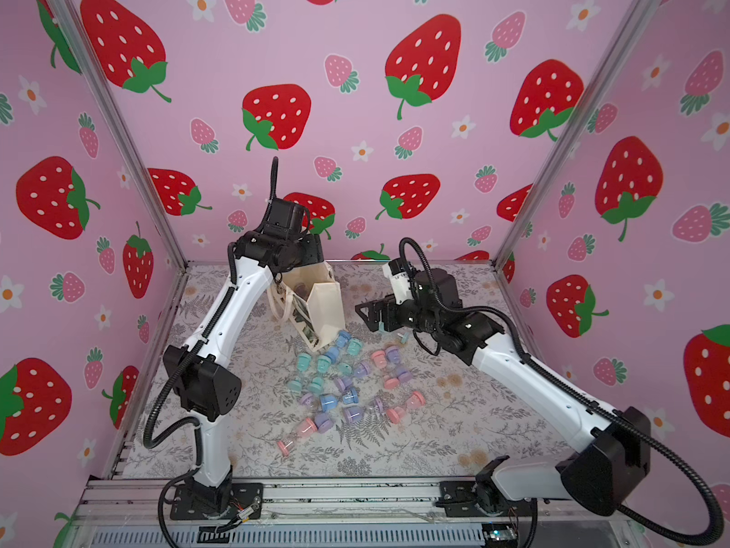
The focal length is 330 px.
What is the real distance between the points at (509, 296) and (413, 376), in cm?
53.8
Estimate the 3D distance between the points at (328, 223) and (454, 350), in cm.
70.6
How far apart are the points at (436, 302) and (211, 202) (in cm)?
82.1
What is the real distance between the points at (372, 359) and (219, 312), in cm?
56.3
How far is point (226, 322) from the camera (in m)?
0.516
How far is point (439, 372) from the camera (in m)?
0.962
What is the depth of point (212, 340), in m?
0.501
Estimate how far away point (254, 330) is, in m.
1.054
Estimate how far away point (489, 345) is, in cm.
52.6
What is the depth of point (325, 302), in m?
0.904
